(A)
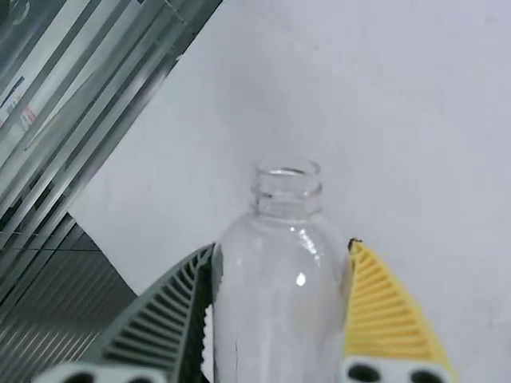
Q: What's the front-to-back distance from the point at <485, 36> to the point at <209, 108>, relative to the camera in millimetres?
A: Roughly 79 mm farther from the camera.
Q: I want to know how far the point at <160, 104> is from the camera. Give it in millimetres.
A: Its depth is about 374 mm.
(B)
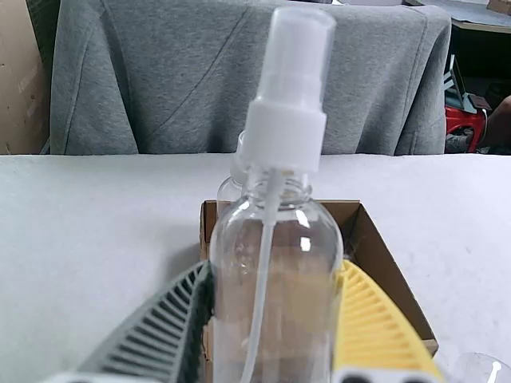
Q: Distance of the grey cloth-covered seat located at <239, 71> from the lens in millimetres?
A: It's about 448 mm away.
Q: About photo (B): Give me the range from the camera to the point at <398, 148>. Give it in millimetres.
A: About 539 mm from the camera.
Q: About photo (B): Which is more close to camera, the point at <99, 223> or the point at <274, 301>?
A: That would be the point at <274, 301>.
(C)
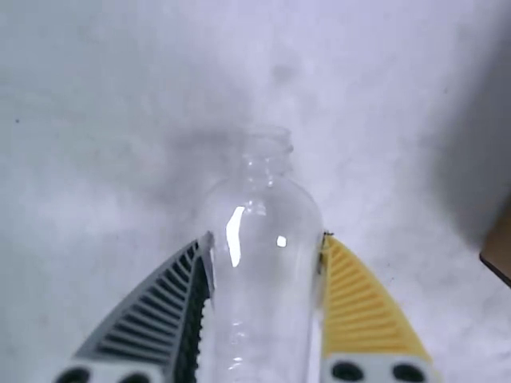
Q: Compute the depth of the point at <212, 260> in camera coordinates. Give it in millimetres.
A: Looks like 118 mm.
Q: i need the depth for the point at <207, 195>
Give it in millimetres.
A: 129 mm, roughly.
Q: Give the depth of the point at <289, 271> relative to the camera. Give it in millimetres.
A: 129 mm from the camera.
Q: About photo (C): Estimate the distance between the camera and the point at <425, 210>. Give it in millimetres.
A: Estimated at 133 mm.
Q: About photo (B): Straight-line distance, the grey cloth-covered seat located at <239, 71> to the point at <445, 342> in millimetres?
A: Around 361 mm.
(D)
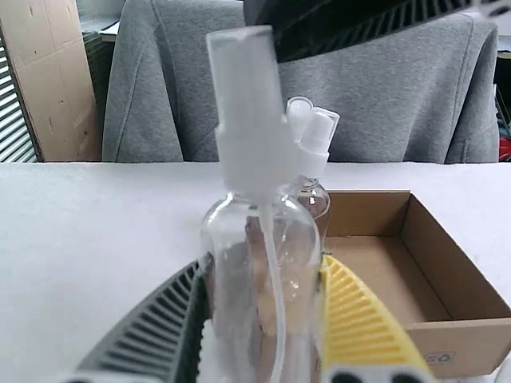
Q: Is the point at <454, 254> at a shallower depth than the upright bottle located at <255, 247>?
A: No
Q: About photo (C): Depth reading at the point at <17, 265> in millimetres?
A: 140 mm.
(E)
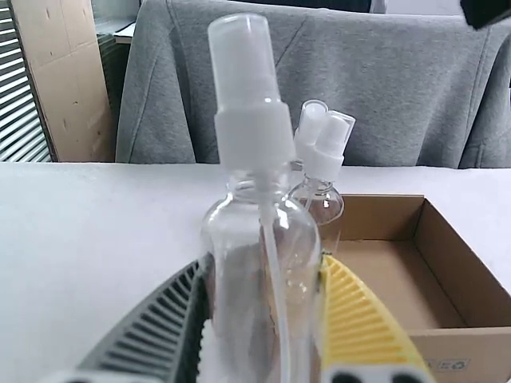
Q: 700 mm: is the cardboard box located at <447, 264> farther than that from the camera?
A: No
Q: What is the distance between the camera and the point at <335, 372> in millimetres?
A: 82 mm.
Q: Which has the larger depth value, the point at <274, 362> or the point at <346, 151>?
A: The point at <346, 151> is more distant.
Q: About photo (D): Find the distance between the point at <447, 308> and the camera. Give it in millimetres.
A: I'd estimate 318 mm.
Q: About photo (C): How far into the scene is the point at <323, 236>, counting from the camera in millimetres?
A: Around 130 mm.
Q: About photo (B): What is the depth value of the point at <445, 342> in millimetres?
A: Estimated at 305 mm.
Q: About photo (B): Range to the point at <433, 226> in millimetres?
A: It's 410 mm away.
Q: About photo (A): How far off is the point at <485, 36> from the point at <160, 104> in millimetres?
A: About 293 mm, straight-line.
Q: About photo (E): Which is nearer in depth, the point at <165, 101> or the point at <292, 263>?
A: Should be the point at <292, 263>.
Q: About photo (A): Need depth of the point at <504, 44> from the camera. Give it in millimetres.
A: The point at <504, 44> sits about 268 mm away.
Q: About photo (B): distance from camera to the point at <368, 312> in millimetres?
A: 94 mm from the camera.
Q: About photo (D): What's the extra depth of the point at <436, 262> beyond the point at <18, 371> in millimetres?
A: Around 87 mm, I think.
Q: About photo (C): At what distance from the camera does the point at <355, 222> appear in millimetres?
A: Roughly 135 mm from the viewpoint.
